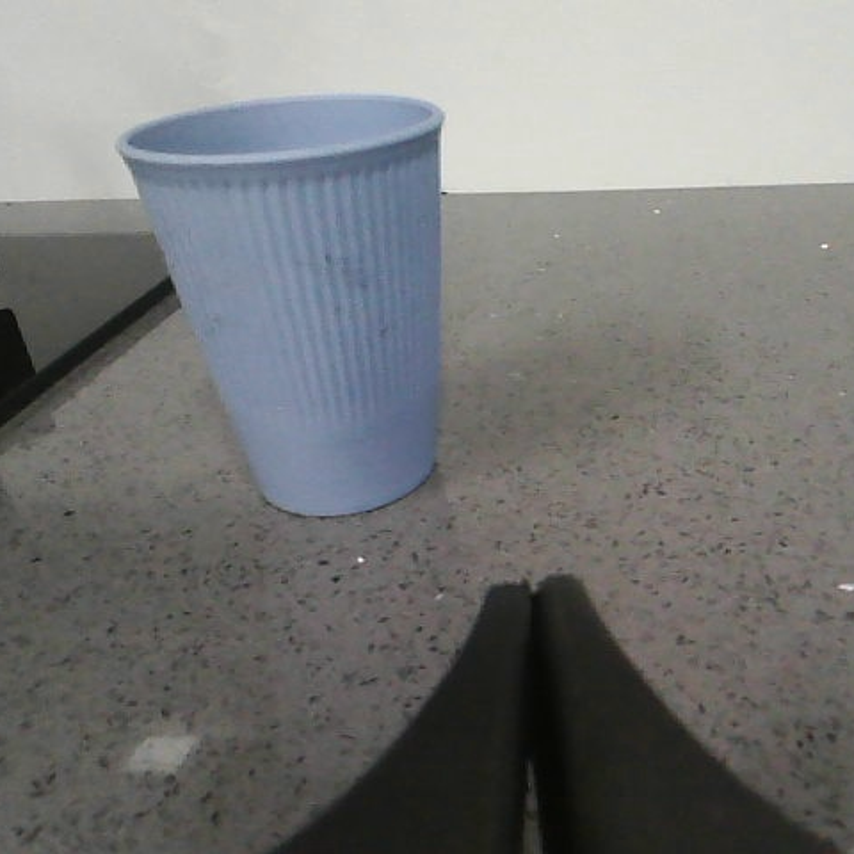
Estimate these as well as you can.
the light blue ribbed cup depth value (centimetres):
21
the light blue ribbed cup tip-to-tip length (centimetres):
12
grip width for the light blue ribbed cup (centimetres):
7
